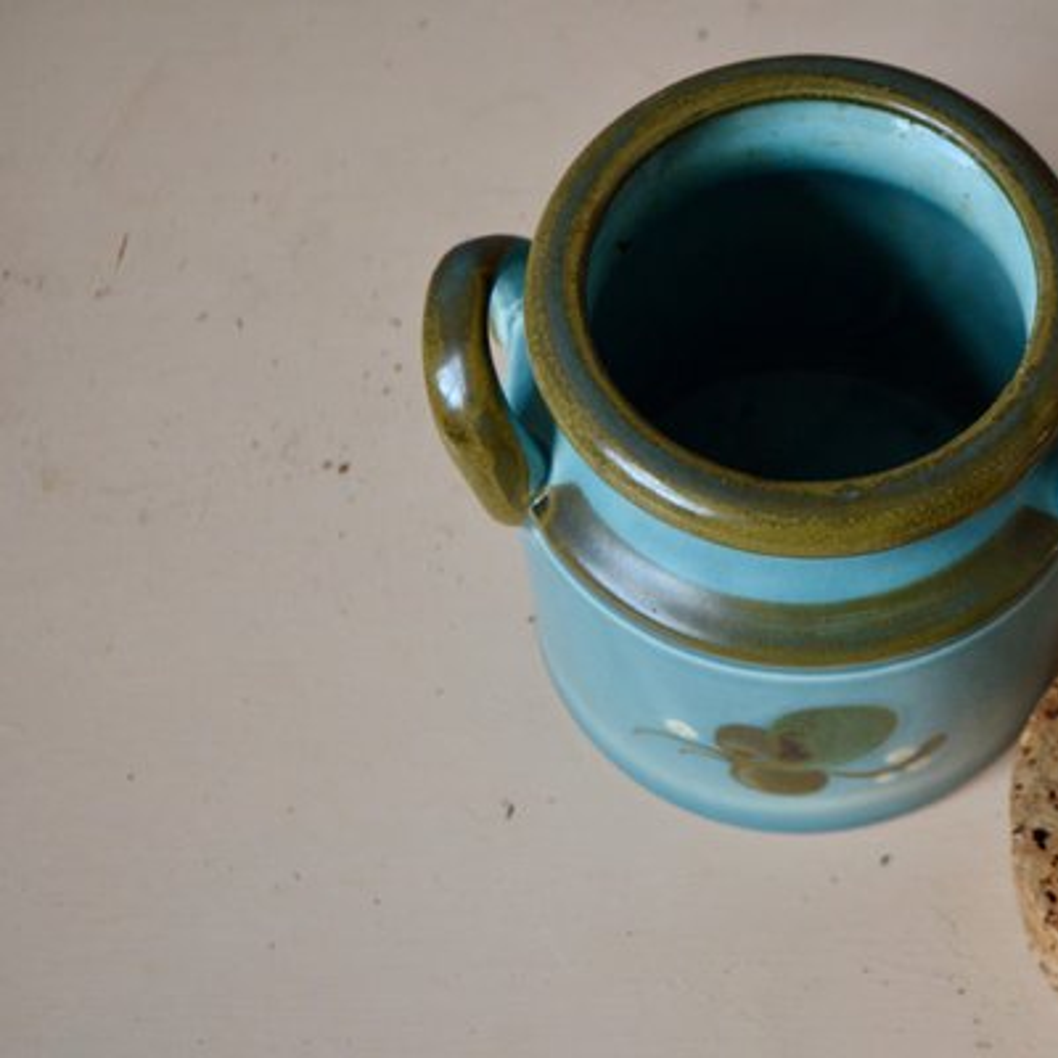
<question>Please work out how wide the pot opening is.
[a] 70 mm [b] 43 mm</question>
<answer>a</answer>
